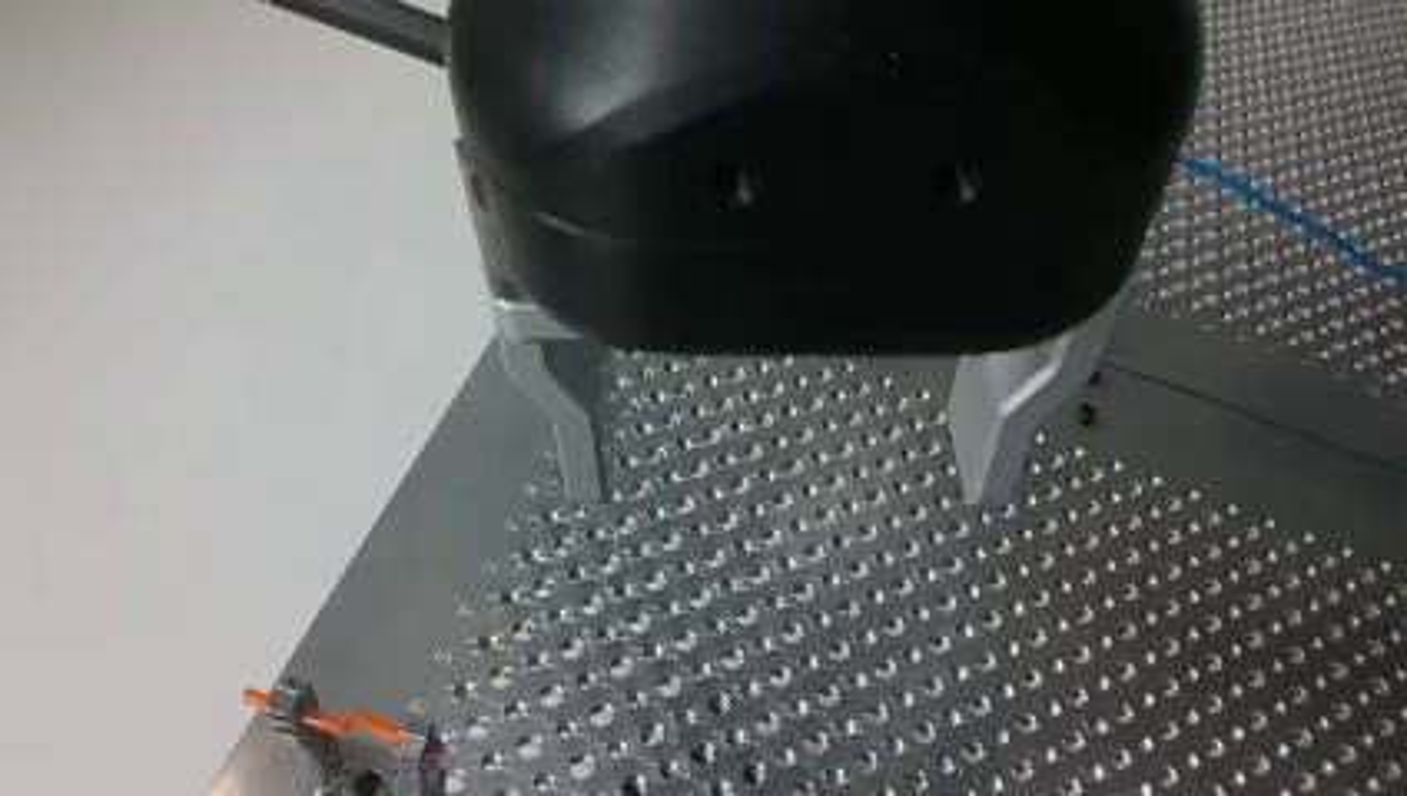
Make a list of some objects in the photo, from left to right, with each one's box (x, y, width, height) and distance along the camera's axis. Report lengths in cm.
- orange plastic stick: [242, 690, 113, 46]; 19.9 cm
- small metal clamp: [262, 673, 76, 110]; 19.6 cm
- orange plastic stick: [352, 710, 50, 36]; 20.0 cm

